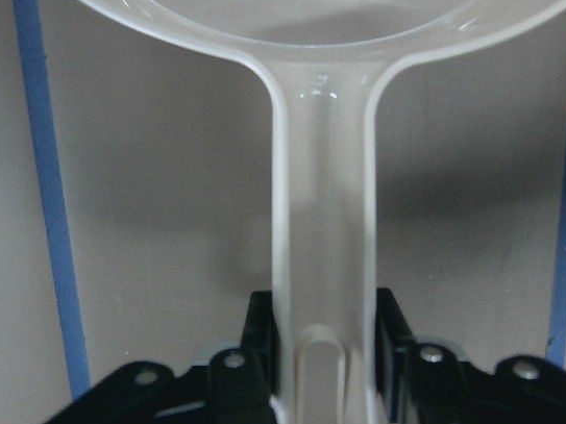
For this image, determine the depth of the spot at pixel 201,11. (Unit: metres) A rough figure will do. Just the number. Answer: 0.19
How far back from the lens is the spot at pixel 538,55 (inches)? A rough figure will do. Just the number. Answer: 8
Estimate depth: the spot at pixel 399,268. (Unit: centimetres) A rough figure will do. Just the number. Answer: 23
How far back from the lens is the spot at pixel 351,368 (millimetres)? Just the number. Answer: 147
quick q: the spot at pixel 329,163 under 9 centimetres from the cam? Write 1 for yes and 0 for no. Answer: 0
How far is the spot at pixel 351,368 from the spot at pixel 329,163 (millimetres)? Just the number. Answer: 63
